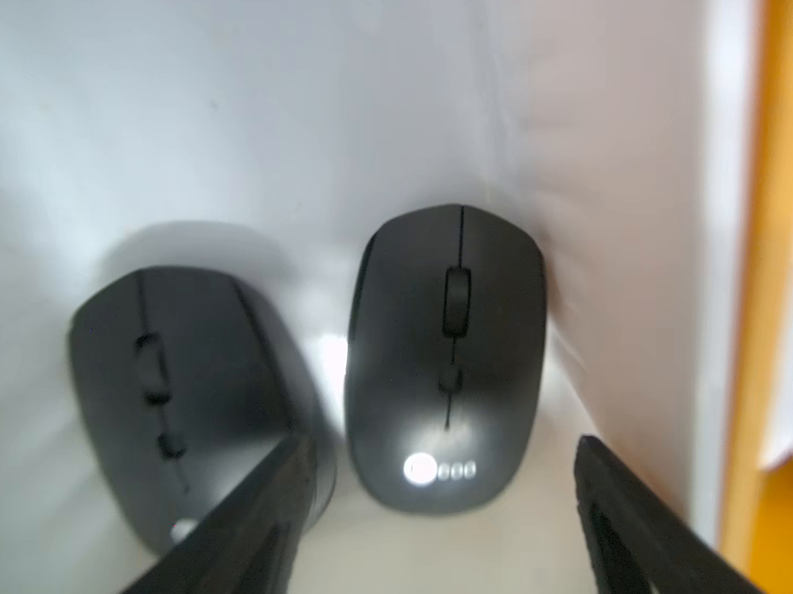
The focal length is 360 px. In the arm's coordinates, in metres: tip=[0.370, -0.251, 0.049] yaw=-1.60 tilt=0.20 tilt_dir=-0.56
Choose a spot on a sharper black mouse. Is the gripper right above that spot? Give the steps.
Sharper black mouse: pixel (445, 356)
Where the gripper would land: (443, 447)
Offset right in the image ~ 0.001 m
Offset up in the image ~ 0.025 m
Image right, in the arm's axes = (cos(yaw), sin(yaw)) = (cos(-1.60), sin(-1.60)) = (-0.029, -1.000)
Image up, in the arm's axes = (-sin(yaw), cos(yaw)) = (1.000, -0.029)
Move = offset right * image right + offset up * image up = 0.001 * (-0.029, -1.000) + 0.025 * (1.000, -0.029) = (0.025, -0.002) m
New position = tip + move = (0.370, -0.251) + (0.025, -0.002) = (0.395, -0.253) m
Distance to move = sqrt(0.025**2 + (-0.002)**2) = 0.025 m
Lined up (within 0.02 m)? 0.025 >= 0.02, so no
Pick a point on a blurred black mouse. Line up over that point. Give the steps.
Blurred black mouse: pixel (187, 395)
Where the gripper would land: (443, 447)
Offset right in the image ~ -0.070 m
Offset up in the image ~ 0.012 m
Image right, in the arm's axes = (cos(yaw), sin(yaw)) = (cos(-1.60), sin(-1.60)) = (-0.029, -1.000)
Image up, in the arm's axes = (-sin(yaw), cos(yaw)) = (1.000, -0.029)
Move = offset right * image right + offset up * image up = -0.070 * (-0.029, -1.000) + 0.012 * (1.000, -0.029) = (0.014, 0.070) m
New position = tip + move = (0.370, -0.251) + (0.014, 0.070) = (0.384, -0.181) m
Distance to move = sqrt(0.014**2 + 0.070**2) = 0.071 m
Lined up to begin with (within 0.02 m)? 0.071 >= 0.02, so no
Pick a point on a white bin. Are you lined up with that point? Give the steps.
White bin: pixel (271, 90)
Where the gripper would land: (443, 447)
Offset right in the image ~ -0.044 m
Offset up in the image ~ 0.089 m
Image right, in the arm's axes = (cos(yaw), sin(yaw)) = (cos(-1.60), sin(-1.60)) = (-0.029, -1.000)
Image up, in the arm's axes = (-sin(yaw), cos(yaw)) = (1.000, -0.029)
Move = offset right * image right + offset up * image up = -0.044 * (-0.029, -1.000) + 0.089 * (1.000, -0.029) = (0.090, 0.041) m
New position = tip + move = (0.370, -0.251) + (0.090, 0.041) = (0.460, -0.210) m
Distance to move = sqrt(0.090**2 + 0.041**2) = 0.099 m
Lined up (within 0.02 m)? 0.099 >= 0.02, so no
